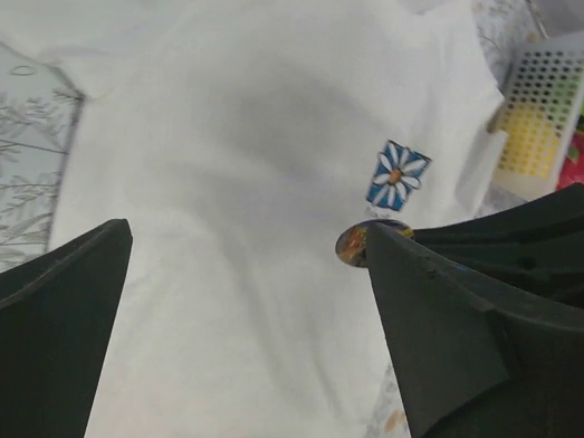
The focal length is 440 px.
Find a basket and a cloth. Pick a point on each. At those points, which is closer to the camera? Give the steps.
Basket: pixel (553, 69), depth: about 55.7 cm
Cloth: pixel (295, 88), depth: about 34.5 cm
Depths: 34.5 < 55.7
Closer: cloth
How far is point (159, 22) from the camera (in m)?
0.258
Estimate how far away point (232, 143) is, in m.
0.316
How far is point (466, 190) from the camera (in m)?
0.586
